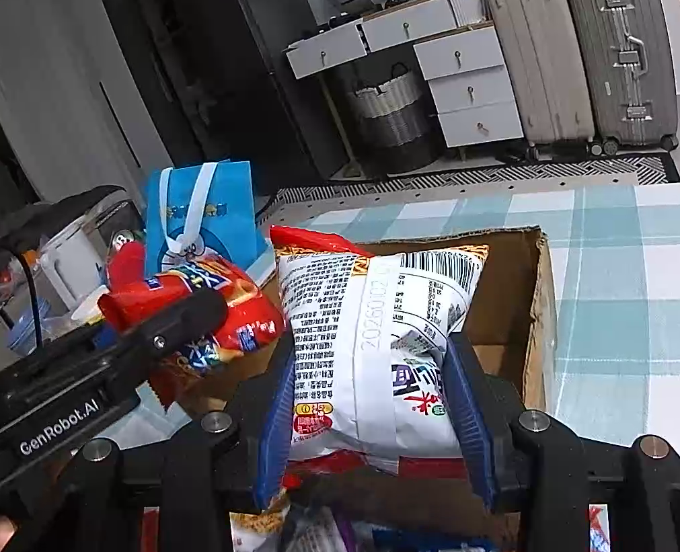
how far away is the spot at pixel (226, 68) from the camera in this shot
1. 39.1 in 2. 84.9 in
2. 84.9 in
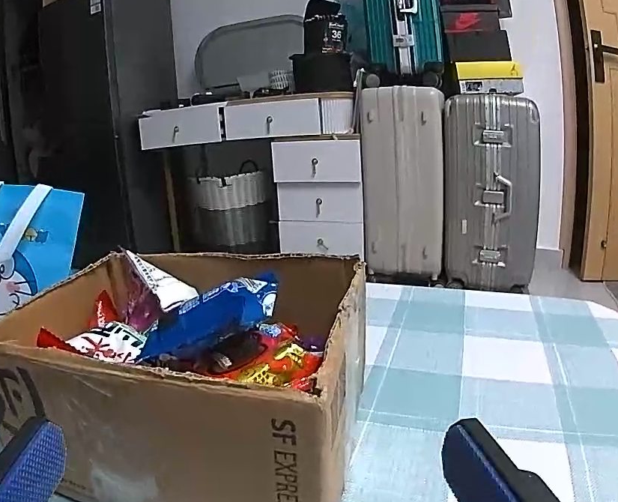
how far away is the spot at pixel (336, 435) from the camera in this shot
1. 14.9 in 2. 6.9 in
2. 6.9 in
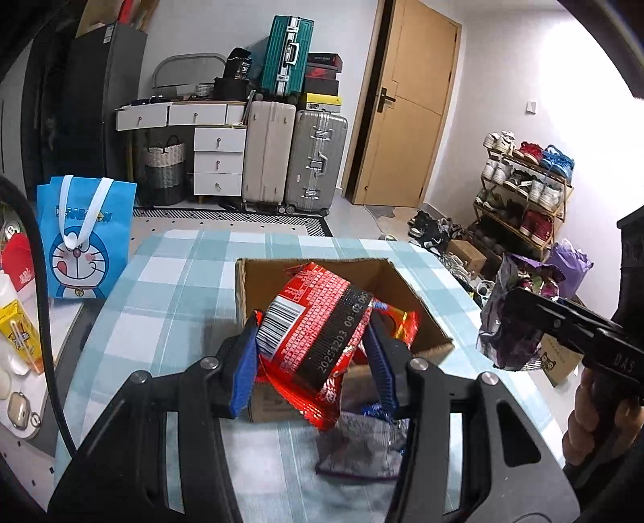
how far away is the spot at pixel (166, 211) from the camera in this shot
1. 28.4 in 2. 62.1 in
2. 62.1 in
